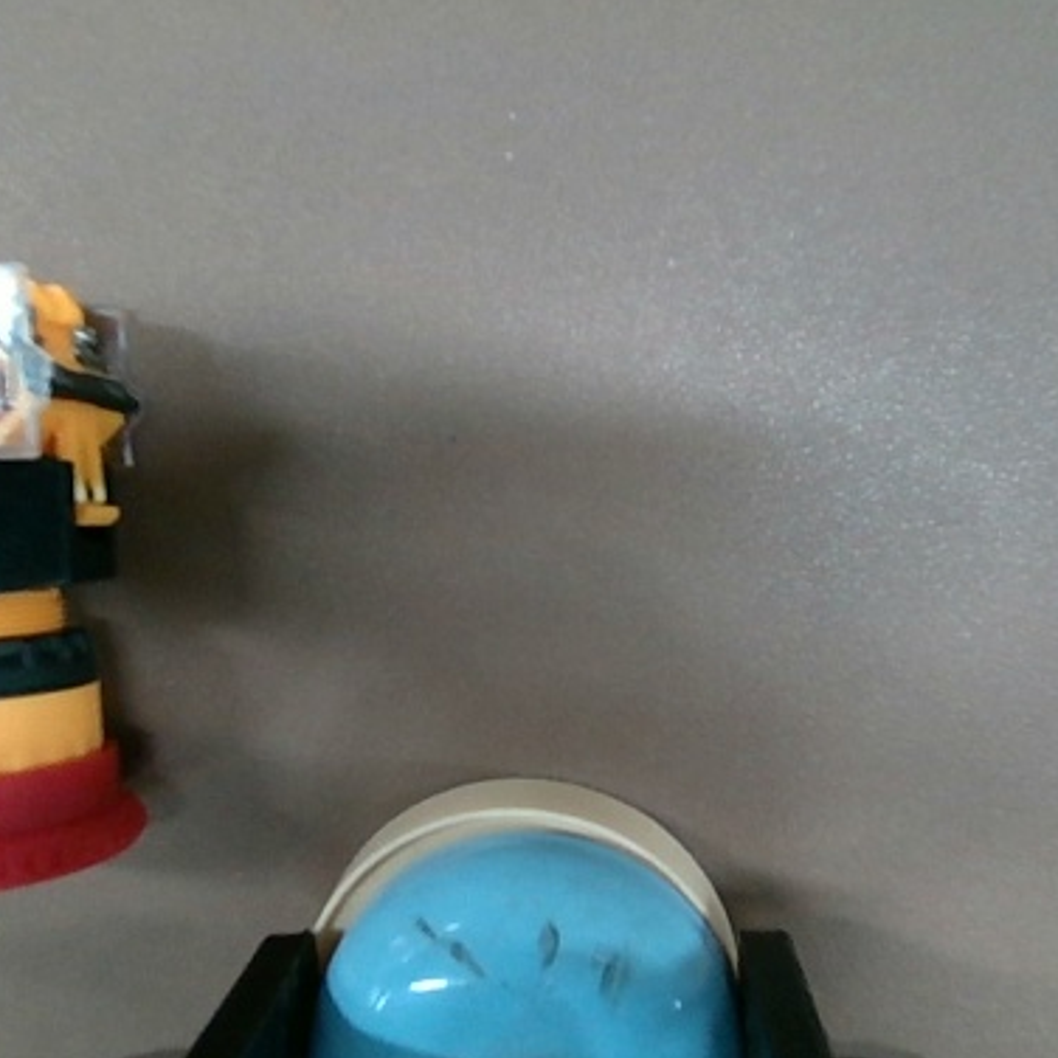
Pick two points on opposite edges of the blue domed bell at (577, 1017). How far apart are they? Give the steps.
Physical size ~ 5.3 cm
Edges: (316, 1017), (741, 1017)
Size in the image = 741 - 316 = 425 px
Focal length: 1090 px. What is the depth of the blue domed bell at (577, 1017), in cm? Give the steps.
Distance from the camera = focal length * physical size / size in the image = 1090 * 5.3 / 425 = 13.6 cm
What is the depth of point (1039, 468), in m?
0.15
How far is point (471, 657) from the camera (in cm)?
15.8
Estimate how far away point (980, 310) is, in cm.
15.1
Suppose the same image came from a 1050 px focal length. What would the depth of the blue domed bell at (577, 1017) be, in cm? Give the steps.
Distance from the camera = focal length * physical size / size in the image = 1050 * 5.3 / 425 = 13.1 cm
